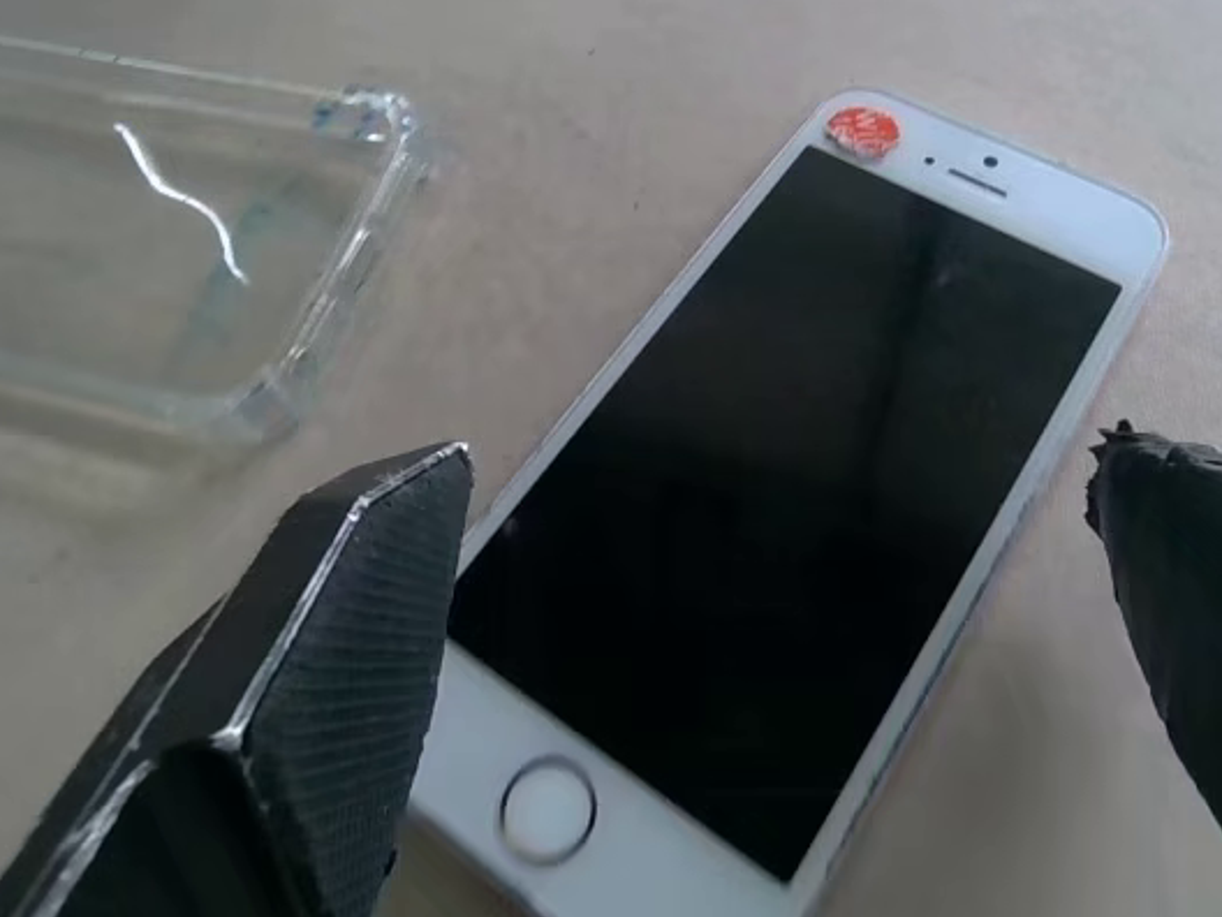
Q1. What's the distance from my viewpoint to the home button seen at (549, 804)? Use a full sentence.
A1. Measured from the camera, the home button seen at (549, 804) is 9.9 centimetres away.

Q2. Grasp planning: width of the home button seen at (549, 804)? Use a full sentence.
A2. A grasp on the home button seen at (549, 804) requires a jaw opening of about 1.0 centimetres.

